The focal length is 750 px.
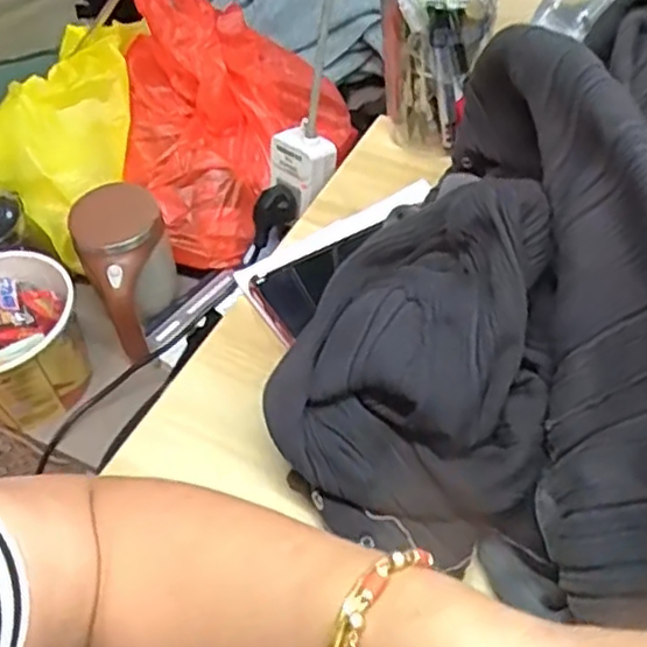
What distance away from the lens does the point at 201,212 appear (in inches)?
31.70

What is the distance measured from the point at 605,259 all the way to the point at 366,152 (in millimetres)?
337

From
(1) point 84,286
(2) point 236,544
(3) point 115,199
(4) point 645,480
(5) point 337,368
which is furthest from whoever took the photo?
(1) point 84,286

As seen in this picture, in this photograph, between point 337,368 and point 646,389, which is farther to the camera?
point 337,368

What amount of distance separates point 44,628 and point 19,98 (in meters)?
0.658

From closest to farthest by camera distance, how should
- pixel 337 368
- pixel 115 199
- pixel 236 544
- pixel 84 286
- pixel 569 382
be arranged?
pixel 236 544 → pixel 569 382 → pixel 337 368 → pixel 115 199 → pixel 84 286

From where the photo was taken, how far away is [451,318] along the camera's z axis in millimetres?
409

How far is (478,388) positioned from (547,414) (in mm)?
37

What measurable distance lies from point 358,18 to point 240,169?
0.877ft

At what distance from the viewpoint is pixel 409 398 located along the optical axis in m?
0.396

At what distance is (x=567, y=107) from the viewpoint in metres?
0.419

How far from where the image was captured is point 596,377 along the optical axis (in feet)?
1.220

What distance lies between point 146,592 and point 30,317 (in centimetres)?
48.2

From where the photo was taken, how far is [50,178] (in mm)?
770

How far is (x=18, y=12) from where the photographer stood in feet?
6.930

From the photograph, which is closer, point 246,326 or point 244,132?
point 246,326

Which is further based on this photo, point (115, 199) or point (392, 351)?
point (115, 199)

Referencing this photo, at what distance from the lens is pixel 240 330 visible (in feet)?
1.796

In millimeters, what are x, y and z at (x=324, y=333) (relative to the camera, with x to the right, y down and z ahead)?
(0, 6, 449)

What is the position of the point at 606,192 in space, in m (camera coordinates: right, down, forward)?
(0.141, -0.065, 0.380)

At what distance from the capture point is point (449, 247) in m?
0.438

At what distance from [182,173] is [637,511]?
586 mm

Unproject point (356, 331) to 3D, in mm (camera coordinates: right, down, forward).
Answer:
(18, 5, 425)
